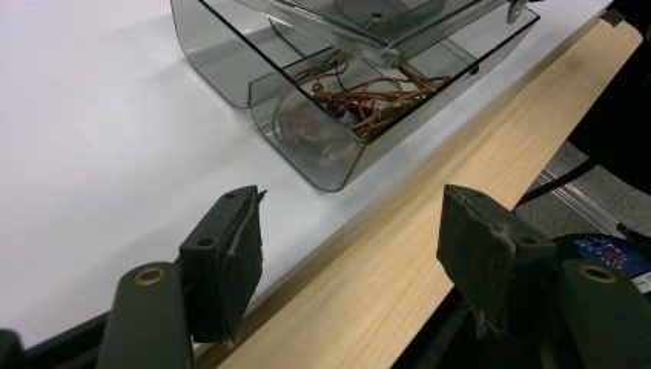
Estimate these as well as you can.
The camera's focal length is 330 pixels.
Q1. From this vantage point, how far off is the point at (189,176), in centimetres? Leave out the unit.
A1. 14.5

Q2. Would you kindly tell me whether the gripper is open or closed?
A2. The gripper is open.

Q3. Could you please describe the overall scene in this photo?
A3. A dark two-fingered gripper is seen from above, near the edge of a white surface bordered by pale wood. A transparent, smoky grey container with thin brown cords or wires inside sits on the white surface. Grey flooring and some dark items are visible on the right.

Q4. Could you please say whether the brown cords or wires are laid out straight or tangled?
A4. Tangled together

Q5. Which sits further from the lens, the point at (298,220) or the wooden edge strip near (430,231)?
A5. wooden edge strip near (430,231)

